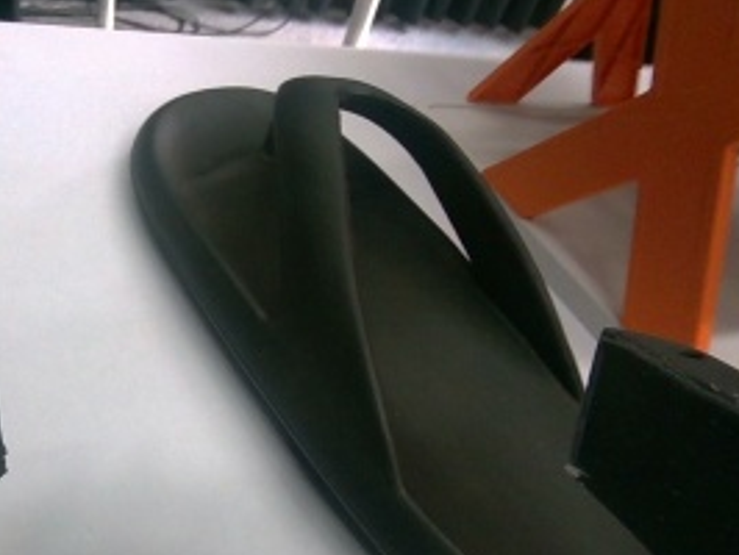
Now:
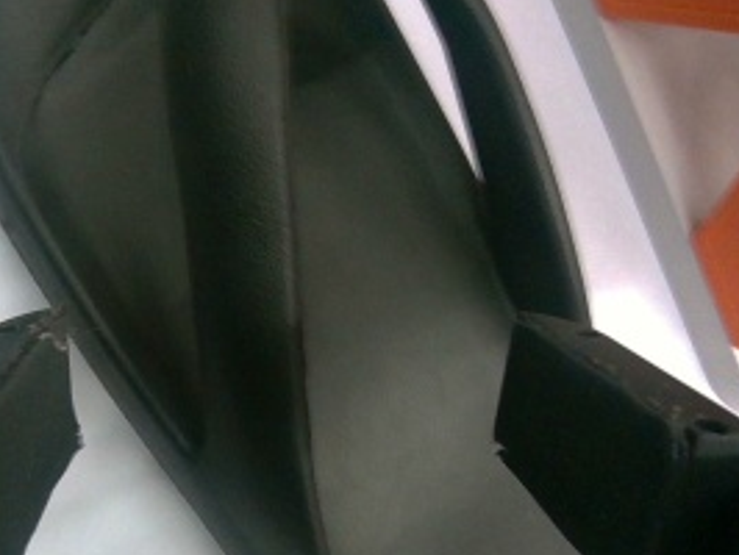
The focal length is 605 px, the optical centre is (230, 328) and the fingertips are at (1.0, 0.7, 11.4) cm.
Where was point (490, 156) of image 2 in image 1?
[473, 240]
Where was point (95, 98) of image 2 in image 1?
[219, 191]
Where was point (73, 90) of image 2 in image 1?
[202, 186]
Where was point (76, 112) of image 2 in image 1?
[204, 195]
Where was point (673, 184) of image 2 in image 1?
[595, 296]
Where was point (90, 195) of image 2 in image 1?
[211, 224]
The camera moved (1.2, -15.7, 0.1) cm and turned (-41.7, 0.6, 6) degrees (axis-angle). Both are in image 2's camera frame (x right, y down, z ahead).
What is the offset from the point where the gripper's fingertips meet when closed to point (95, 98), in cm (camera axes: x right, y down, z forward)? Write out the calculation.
Same point in image 1: (219, 191)
Lens distortion: small
Without the rotation = (219, 191) rotated by (41.7, -0.6, -6) degrees = (144, -513)
Parallax in y = -513 - 98 = -611 px
Pixels from centre = -513 - 328 = -841 px
Depth = (focal length · move down - pixels from centre · move ahead) / parallax = (605 · (-15.7) - (-841) · 0.1) / (-611) = (-9498.5 - (-84.1)) / (-611) = -9414.4 / (-611) = 15.4 cm
Right of the camera = (x - centre x) · depth / focal length = (95 - 230) · 15.4 / 605 = -3.4 cm
Down from the camera = (y - centre y) · depth / focal length = (98 - 328) · 15.4 / 605 = -5.9 cm
From the fingertips = (right, down, depth) - fingertips = (-3.4, -5.9, 15.4) - (1.0, 0.7, 11.4) = (-4.4, -6.6, 4.0) cm
Between the fingers? no
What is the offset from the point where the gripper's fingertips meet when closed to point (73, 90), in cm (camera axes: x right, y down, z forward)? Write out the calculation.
Same point in image 1: (202, 186)
Lens distortion: small
Without the rotation = (202, 186) rotated by (41.7, -0.6, -6) degrees = (114, -523)
Parallax in y = -523 - 90 = -613 px
Pixels from centre = -523 - 328 = -851 px
Depth = (focal length · move down - pixels from centre · move ahead) / parallax = (605 · (-15.7) - (-851) · 0.1) / (-613) = (-9498.5 - (-85.1)) / (-613) = -9413.4 / (-613) = 15.4 cm
Right of the camera = (x - centre x) · depth / focal length = (73 - 230) · 15.4 / 605 = -4.0 cm
Down from the camera = (y - centre y) · depth / focal length = (90 - 328) · 15.4 / 605 = -6.1 cm
From the fingertips = (right, down, depth) - fingertips = (-4.0, -6.1, 15.4) - (1.0, 0.7, 11.4) = (-5.0, -6.8, 4.0) cm
Between the fingers? no
